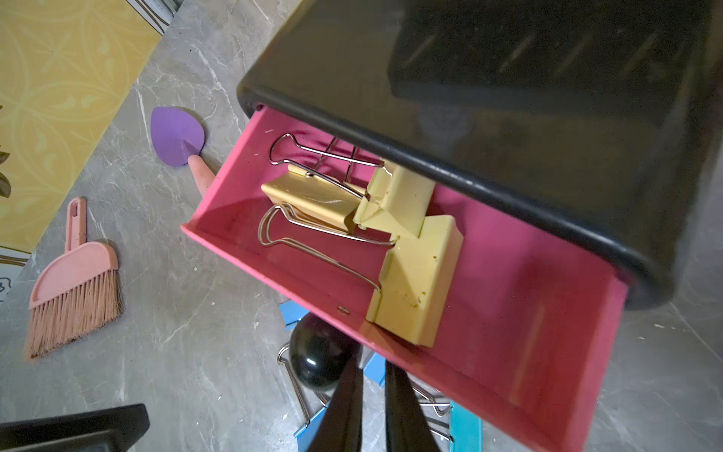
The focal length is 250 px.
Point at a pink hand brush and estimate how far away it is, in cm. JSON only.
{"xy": [73, 297], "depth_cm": 31.4}
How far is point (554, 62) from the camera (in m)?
0.08
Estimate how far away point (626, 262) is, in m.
0.07
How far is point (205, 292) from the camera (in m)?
0.29
